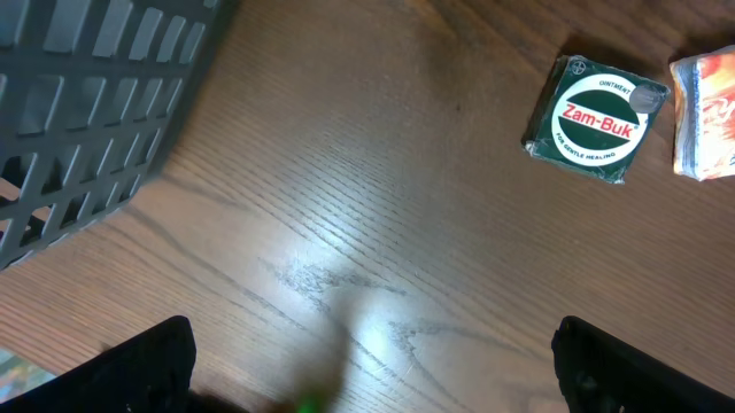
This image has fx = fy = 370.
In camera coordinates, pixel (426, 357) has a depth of 317 millimetres.
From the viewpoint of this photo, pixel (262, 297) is 325 millimetres away.
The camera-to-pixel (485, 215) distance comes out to 278 millimetres.
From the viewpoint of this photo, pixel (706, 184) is 252 millimetres away.
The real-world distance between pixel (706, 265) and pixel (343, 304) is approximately 272 millimetres.
